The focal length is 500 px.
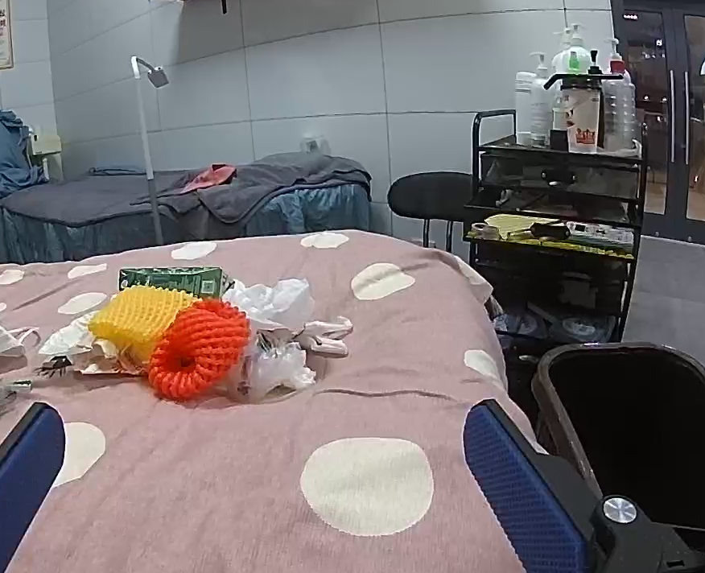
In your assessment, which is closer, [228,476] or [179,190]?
[228,476]

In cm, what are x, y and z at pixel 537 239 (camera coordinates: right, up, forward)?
(31.4, 7.6, 79.5)

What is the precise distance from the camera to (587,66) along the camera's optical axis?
876 mm

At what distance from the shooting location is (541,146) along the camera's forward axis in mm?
908

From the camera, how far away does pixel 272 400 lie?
14.50 inches

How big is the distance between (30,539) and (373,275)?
1.372ft

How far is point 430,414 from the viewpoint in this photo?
0.985 feet

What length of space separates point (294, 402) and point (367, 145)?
1363 millimetres

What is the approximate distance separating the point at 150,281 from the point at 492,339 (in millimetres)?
347

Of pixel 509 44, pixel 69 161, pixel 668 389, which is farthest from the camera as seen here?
pixel 69 161

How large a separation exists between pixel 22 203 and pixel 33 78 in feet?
4.45

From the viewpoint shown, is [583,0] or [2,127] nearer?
[583,0]

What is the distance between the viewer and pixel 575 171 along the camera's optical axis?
837 millimetres

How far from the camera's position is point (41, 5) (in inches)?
92.31

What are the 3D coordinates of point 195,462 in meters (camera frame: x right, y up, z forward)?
(-0.085, -0.100, 0.255)

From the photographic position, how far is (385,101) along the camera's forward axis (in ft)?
4.93

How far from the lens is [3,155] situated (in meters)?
2.05

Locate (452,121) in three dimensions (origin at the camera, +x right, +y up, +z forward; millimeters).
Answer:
(312, 486, 1410)

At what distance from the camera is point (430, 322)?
0.44 meters

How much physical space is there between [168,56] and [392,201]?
1.32 meters

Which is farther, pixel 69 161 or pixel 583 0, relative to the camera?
pixel 69 161

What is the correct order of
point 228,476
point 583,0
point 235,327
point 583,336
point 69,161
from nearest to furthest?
point 228,476
point 235,327
point 583,336
point 583,0
point 69,161

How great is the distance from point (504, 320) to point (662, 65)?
3804 millimetres
